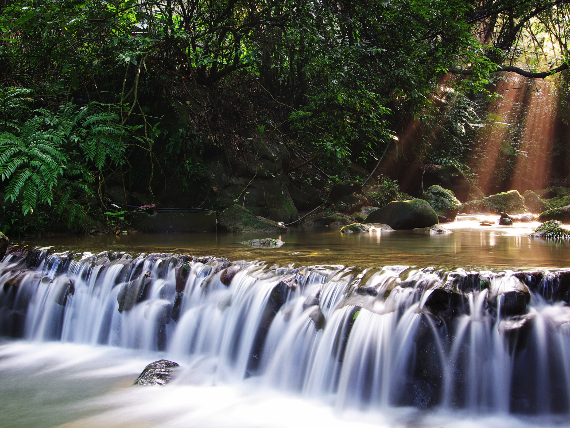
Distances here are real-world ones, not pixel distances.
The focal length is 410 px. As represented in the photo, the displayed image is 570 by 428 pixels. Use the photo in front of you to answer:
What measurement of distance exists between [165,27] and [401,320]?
23.4 feet

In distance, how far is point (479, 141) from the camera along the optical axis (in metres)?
19.2

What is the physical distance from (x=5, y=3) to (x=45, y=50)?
2298 millimetres

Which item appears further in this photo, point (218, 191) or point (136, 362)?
point (218, 191)

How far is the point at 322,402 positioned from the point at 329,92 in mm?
7019

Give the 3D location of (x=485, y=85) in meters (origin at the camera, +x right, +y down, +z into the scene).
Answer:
(9.71, -6.21, 19.78)

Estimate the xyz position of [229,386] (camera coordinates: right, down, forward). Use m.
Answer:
(-0.45, 1.39, 3.30)

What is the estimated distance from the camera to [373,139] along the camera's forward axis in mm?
9885

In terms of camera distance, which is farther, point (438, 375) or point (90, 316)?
point (90, 316)

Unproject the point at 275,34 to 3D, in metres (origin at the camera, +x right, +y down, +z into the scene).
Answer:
(-0.20, -3.93, 8.93)

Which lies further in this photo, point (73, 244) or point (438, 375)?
point (73, 244)

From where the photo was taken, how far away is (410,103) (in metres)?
9.97

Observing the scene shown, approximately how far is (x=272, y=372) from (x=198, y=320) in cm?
94

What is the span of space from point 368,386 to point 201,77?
8417mm

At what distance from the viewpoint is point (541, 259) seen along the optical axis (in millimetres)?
3821

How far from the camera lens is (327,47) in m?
8.01

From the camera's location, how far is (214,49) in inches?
324

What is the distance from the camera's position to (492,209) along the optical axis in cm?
1370

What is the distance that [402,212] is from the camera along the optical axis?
8.95 m

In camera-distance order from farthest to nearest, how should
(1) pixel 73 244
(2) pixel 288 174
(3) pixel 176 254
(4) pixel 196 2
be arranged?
(2) pixel 288 174 → (4) pixel 196 2 → (1) pixel 73 244 → (3) pixel 176 254

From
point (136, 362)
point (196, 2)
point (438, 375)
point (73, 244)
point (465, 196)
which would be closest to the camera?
point (438, 375)

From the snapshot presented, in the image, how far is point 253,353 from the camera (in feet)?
11.4

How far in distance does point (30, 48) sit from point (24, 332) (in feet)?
19.4
